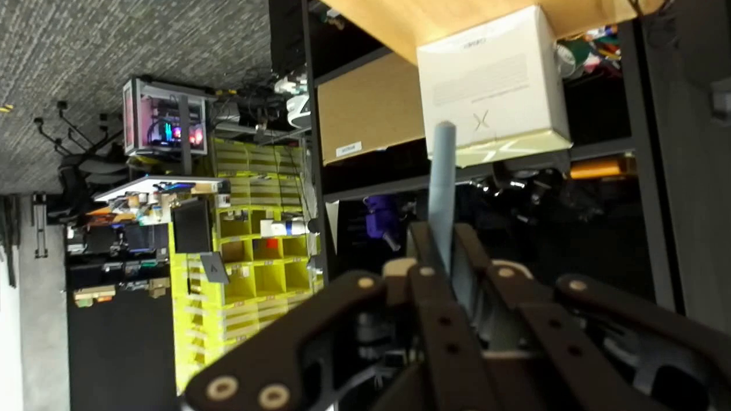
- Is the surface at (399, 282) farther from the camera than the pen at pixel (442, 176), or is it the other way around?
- The pen at pixel (442, 176).
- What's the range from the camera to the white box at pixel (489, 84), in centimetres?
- Approximately 52.2cm.
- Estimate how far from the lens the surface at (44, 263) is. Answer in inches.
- I'd say 190.4in.
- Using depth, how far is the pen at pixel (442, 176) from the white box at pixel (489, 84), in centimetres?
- 40.9cm
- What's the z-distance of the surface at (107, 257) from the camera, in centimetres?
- Roughly 511.8cm.
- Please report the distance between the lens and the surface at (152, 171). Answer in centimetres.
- Approximately 324.6cm.
